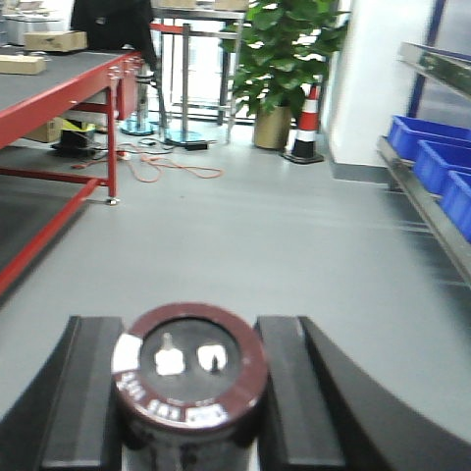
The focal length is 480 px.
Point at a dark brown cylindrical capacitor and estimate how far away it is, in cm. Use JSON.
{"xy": [188, 368], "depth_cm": 9.1}
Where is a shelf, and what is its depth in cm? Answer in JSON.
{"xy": [448, 241], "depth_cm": 179.3}
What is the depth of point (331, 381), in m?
0.089
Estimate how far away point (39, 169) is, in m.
3.018
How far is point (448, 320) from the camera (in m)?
1.871
